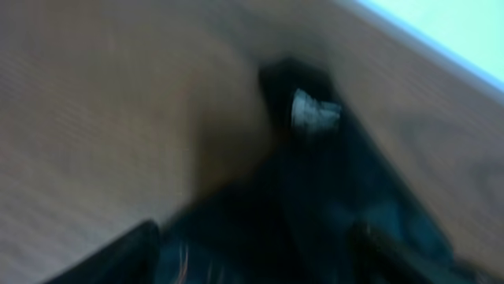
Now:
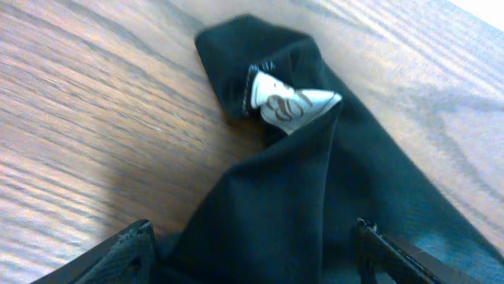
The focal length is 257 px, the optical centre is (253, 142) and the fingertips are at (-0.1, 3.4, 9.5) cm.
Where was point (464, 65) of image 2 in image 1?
[429, 95]
